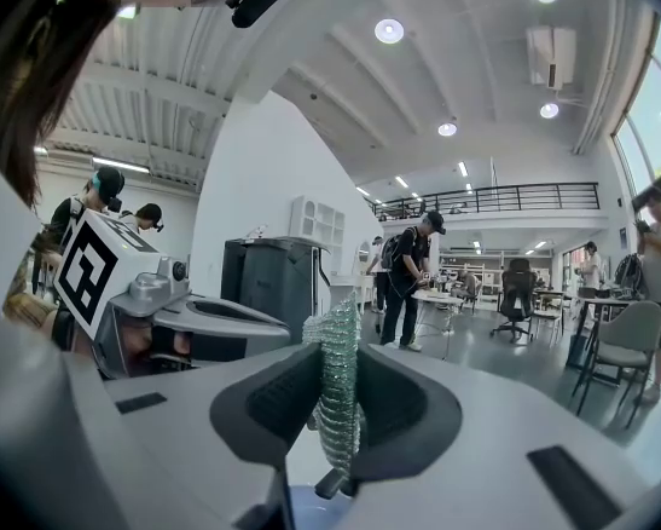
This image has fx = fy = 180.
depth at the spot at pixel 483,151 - 12.2 feet
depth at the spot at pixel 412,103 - 12.4 feet
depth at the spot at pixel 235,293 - 5.2 feet
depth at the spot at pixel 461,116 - 11.7 feet
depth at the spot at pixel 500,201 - 12.4 feet
